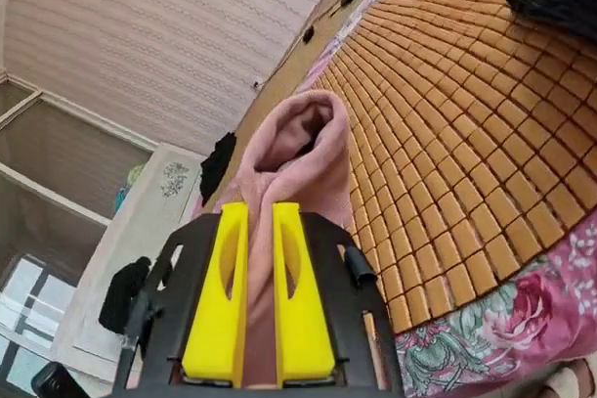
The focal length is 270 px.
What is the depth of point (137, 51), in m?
1.84
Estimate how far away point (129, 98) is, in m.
2.10
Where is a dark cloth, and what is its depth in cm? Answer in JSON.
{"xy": [215, 164], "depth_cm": 199.2}
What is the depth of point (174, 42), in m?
1.81
